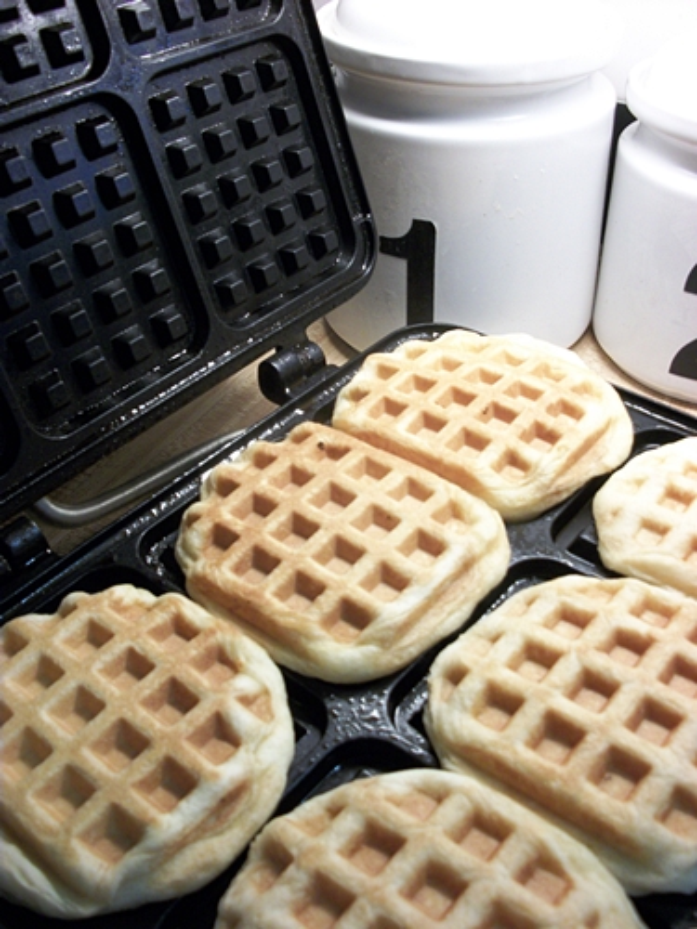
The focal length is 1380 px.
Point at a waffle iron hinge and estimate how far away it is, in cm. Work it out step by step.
Location: (292, 370)
Edge pixels: (261, 389), (324, 353)
Span in the image = √((324 − 261)² + (389 − 353)²) = 73 px
Physical span ≈ 2.6 cm
Distance = focal length × physical span / span in the image = 1380 × 2.6 / 73 = 49.2 cm
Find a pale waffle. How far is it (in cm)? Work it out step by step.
Location: (337, 552)
Edge pixels: (181, 530), (504, 575)
Span in the image = √((504 − 181)² + (575 − 530)²) = 326 px
Physical span ≈ 10.2 cm
Distance = focal length × physical span / span in the image = 1380 × 10.2 / 326 = 43.2 cm
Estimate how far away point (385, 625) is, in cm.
40.5
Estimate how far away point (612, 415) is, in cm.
46.8
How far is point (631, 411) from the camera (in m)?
0.481
